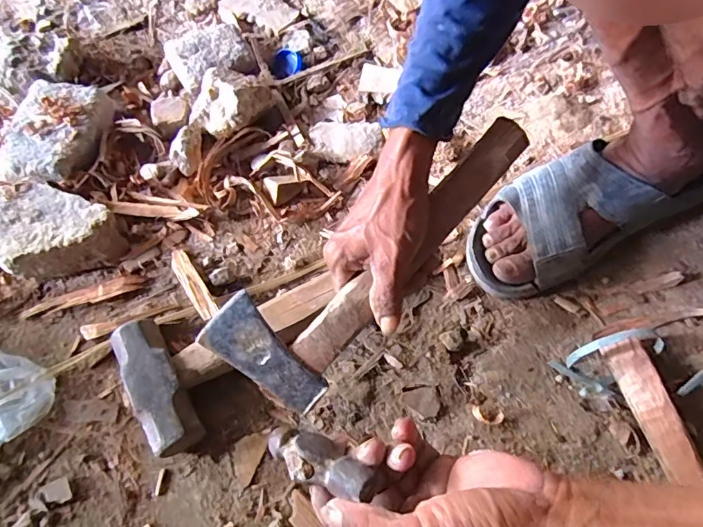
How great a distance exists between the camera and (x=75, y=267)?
489 millimetres

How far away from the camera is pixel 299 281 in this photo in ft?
1.626

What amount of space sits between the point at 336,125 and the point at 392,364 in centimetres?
29.8

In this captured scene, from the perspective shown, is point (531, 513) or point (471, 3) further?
point (471, 3)

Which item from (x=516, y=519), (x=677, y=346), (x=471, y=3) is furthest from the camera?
(x=677, y=346)

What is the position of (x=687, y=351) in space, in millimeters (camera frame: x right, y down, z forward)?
(287, 76, 431)

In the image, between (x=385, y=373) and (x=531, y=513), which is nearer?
(x=531, y=513)

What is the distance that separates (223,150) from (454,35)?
0.316m

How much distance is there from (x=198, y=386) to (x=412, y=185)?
0.258m

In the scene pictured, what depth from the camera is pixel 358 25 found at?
2.202 feet

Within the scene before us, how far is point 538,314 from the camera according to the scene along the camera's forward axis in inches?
18.32

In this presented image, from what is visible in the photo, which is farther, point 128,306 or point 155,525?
point 128,306

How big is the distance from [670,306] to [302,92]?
0.471m

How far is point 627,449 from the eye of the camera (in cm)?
40.4

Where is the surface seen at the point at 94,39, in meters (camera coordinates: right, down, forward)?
(-0.374, -0.325, 0.668)

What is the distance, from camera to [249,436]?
41.3 cm

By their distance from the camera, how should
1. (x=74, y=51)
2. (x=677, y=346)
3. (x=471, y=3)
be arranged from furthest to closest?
(x=74, y=51), (x=677, y=346), (x=471, y=3)

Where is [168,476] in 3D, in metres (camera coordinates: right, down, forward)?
(-0.158, 0.183, 0.400)

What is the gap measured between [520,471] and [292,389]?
7.06 inches

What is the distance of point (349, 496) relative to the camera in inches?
10.81

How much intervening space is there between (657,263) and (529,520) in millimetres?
339

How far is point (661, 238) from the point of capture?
0.495 m

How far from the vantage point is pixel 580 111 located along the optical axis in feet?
1.846
